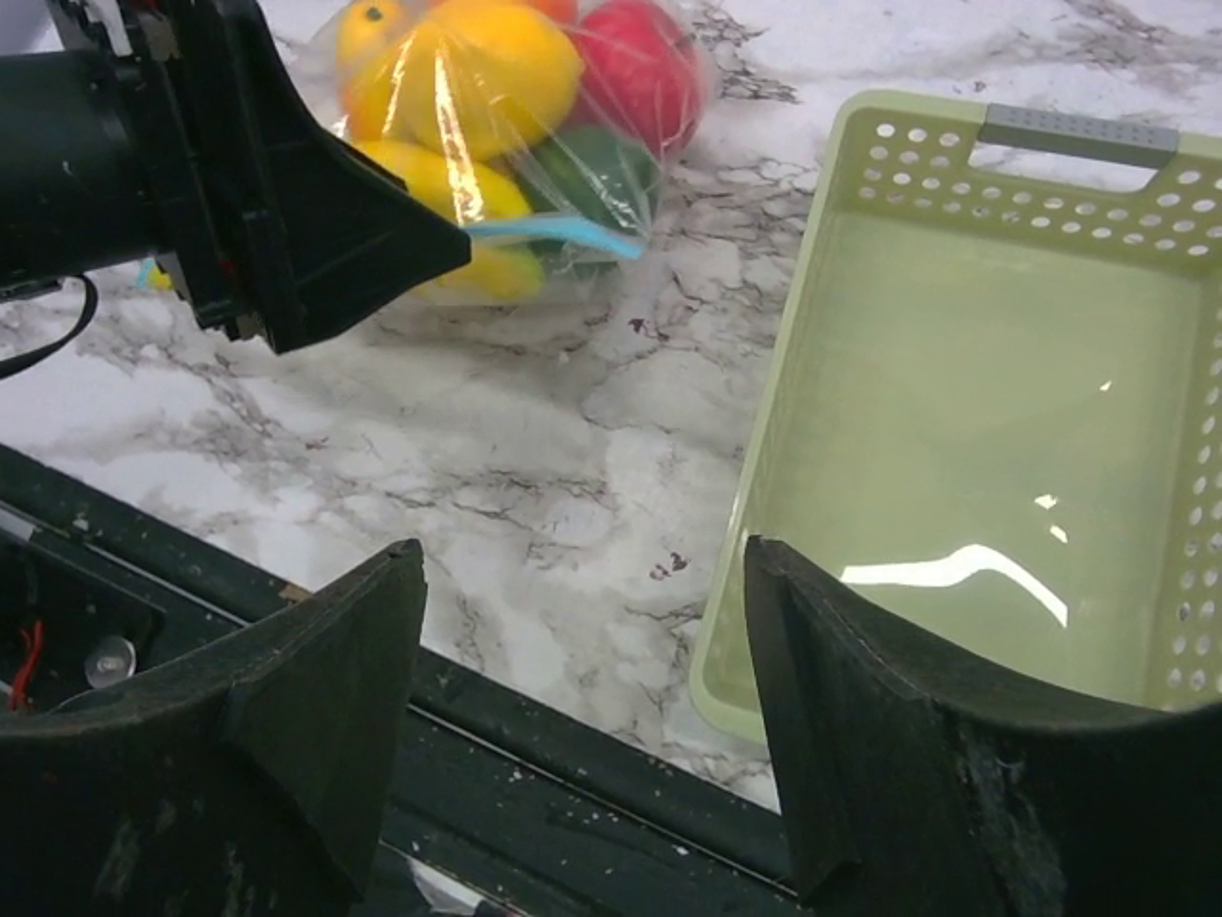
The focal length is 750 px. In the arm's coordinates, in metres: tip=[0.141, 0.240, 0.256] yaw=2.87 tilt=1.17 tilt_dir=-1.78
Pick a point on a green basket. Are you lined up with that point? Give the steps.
Green basket: pixel (986, 444)
Spot straight below the gripper: (685, 640)
Offset right in the image ~ 0.157 m
Offset up in the image ~ 0.093 m
Image right, in the arm's axes = (cos(yaw), sin(yaw)) = (cos(2.87), sin(2.87)) = (-0.963, 0.268)
Image up, in the arm's axes = (-sin(yaw), cos(yaw)) = (-0.268, -0.963)
Move = offset right * image right + offset up * image up = 0.157 * (-0.963, 0.268) + 0.093 * (-0.268, -0.963) = (-0.176, -0.047) m
Target = tip + move = (0.141, 0.240) + (-0.176, -0.047) = (-0.035, 0.193) m
Distance to move = sqrt((-0.176)**2 + (-0.047)**2) = 0.182 m
Lined up (within 0.02 m)? 0.182 >= 0.02, so no
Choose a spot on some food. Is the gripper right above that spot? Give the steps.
Food: pixel (646, 81)
Spot straight below the gripper: (685, 640)
Offset right in the image ~ 0.000 m
Offset up in the image ~ 0.239 m
Image right, in the arm's axes = (cos(yaw), sin(yaw)) = (cos(2.87), sin(2.87)) = (-0.963, 0.268)
Image up, in the arm's axes = (-sin(yaw), cos(yaw)) = (-0.268, -0.963)
Move = offset right * image right + offset up * image up = 0.000 * (-0.963, 0.268) + 0.239 * (-0.268, -0.963) = (-0.064, -0.230) m
Target = tip + move = (0.141, 0.240) + (-0.064, -0.230) = (0.077, 0.010) m
Distance to move = sqrt((-0.064)**2 + (-0.230)**2) = 0.239 m
Lined up (within 0.02 m)? 0.239 >= 0.02, so no
